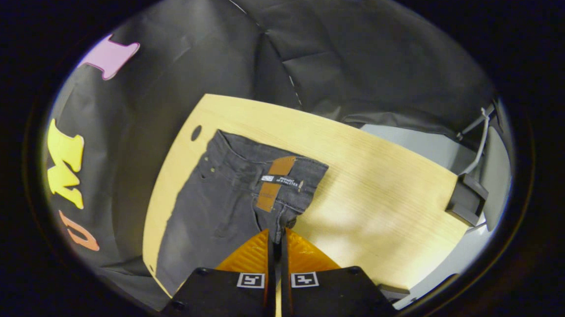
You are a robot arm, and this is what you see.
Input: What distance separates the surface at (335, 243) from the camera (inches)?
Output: 6.4 inches
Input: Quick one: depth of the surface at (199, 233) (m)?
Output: 0.250 metres
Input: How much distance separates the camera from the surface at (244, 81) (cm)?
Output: 54.5 centimetres
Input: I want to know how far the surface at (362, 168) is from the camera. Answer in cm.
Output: 18.2 centimetres
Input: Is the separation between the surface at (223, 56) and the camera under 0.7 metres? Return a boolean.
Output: true
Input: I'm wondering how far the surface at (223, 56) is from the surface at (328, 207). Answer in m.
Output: 0.630 metres
